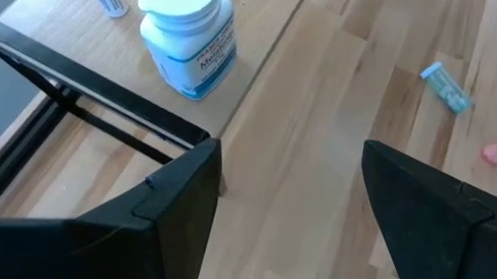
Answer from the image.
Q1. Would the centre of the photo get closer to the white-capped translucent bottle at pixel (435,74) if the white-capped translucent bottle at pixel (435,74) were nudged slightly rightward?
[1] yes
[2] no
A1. 2

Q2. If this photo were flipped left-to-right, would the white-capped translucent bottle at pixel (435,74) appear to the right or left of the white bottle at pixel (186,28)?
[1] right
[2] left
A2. 2

